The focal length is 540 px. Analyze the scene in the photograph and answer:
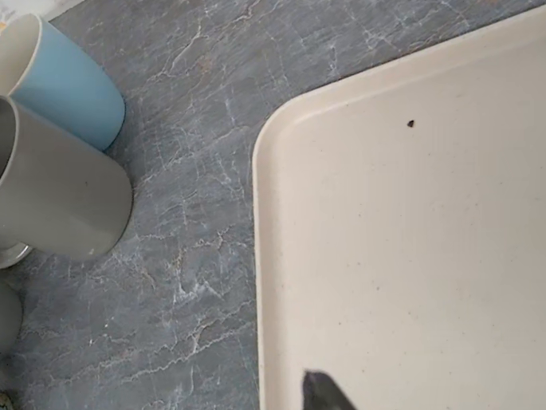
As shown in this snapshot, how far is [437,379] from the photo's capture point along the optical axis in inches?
10.35

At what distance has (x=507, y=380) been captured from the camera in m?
0.252

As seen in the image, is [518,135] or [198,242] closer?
[518,135]

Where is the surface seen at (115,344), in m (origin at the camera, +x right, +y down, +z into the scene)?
(-0.104, 0.084, 0.359)

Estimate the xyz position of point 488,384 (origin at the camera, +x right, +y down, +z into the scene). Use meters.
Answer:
(0.079, 0.062, 0.254)

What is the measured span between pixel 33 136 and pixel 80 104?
0.247 ft

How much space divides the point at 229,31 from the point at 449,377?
0.828 ft

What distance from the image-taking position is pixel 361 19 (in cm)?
34.3

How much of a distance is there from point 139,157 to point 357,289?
0.631ft

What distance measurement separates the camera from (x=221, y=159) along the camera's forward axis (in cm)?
36.4

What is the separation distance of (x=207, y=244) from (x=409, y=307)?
123 mm

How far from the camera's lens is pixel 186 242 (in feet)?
1.170

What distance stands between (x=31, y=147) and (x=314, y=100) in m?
0.174

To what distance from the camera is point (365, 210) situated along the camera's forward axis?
30.0 cm

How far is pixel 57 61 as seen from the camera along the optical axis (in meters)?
0.359

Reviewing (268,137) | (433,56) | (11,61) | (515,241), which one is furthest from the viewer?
(11,61)

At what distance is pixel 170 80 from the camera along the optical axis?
418mm

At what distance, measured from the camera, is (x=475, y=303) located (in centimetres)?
26.5

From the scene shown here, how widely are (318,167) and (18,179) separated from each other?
177 mm

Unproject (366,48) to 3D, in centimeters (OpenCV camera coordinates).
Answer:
(5.3, -8.9, 33.6)

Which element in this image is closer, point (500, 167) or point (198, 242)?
point (500, 167)

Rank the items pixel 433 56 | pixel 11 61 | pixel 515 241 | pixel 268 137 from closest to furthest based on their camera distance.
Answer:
pixel 515 241 < pixel 433 56 < pixel 268 137 < pixel 11 61
